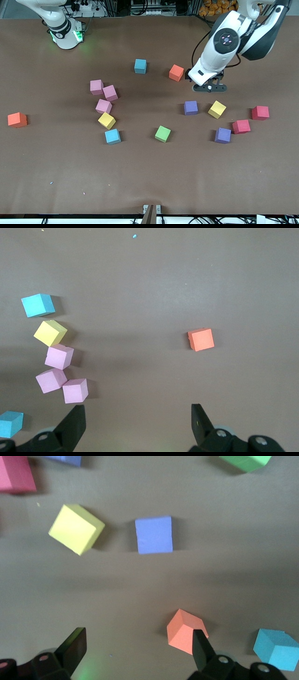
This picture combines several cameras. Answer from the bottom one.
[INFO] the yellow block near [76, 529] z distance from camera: 30.4 centimetres
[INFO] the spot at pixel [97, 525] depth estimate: 31.8 centimetres
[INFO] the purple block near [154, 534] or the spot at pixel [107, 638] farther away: the spot at pixel [107, 638]
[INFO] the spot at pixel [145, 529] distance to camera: 30.1 centimetres
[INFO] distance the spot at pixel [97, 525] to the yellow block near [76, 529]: 3.6 centimetres
